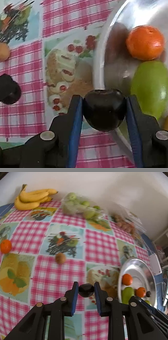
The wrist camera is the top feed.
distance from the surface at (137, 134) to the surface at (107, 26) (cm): 11.8
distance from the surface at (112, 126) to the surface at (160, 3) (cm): 14.7
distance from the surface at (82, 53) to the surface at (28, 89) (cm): 8.0
